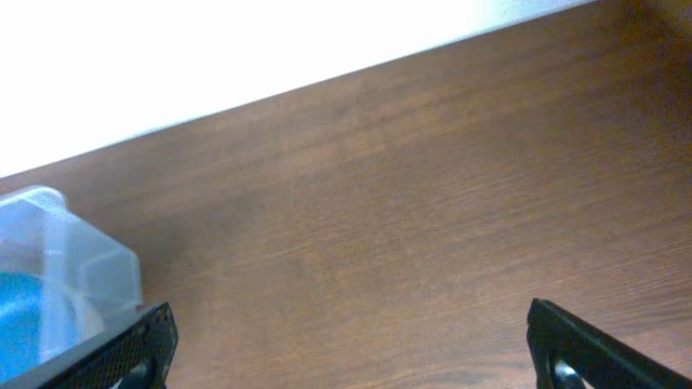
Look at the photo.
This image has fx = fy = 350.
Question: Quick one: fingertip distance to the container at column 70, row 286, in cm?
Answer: 31.0

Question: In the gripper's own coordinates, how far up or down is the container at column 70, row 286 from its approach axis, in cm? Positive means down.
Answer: 12.4

